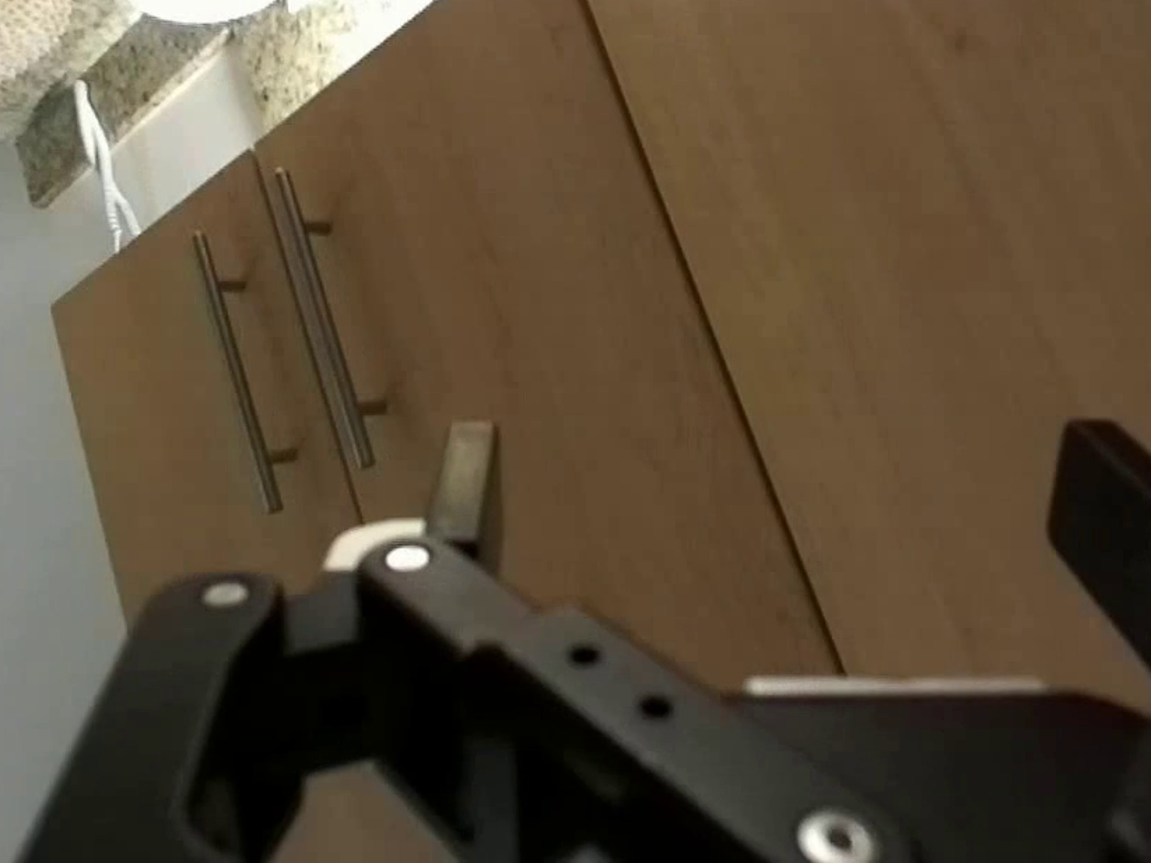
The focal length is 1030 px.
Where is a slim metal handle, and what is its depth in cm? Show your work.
Location: (346, 410)
Edge pixels: (282, 168), (373, 464)
Size in the image = √((373 − 282)² + (464 − 168)²) = 310 px
Real size ≈ 20.4 cm
Depth = focal length × real size / size in the image = 1030 × 20.4 / 310 = 67.8 cm
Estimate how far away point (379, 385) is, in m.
0.649
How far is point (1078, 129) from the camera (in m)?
0.432
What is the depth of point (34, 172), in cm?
140.3
